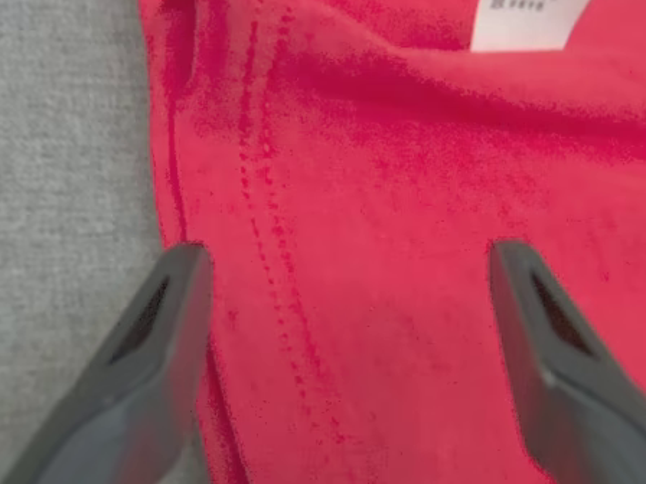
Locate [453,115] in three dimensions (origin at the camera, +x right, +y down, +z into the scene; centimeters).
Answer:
(2.7, -2.6, 14.7)

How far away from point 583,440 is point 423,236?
0.227 ft

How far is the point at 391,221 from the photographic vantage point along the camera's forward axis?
0.138m

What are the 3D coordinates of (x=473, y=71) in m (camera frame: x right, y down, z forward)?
(0.031, -0.036, 0.145)

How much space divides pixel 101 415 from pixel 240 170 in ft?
0.207

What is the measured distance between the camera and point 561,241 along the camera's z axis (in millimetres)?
149

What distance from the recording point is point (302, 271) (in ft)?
0.422

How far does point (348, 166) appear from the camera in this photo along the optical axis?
0.455 feet

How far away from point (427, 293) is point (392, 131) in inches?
1.32

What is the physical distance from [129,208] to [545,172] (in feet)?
0.283

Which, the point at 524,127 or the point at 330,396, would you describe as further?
the point at 524,127

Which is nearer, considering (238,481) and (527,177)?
(238,481)

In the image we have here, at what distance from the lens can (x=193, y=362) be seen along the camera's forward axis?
94mm

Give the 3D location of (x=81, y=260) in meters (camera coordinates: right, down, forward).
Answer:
(-0.040, 0.003, 0.123)

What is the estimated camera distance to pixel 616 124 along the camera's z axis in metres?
0.157

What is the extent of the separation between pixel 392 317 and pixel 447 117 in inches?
1.76

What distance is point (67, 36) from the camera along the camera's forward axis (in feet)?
0.443

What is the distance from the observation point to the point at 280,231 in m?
0.130

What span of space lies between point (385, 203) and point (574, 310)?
2.26 inches

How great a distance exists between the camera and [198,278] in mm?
99

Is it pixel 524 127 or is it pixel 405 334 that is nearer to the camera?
pixel 405 334
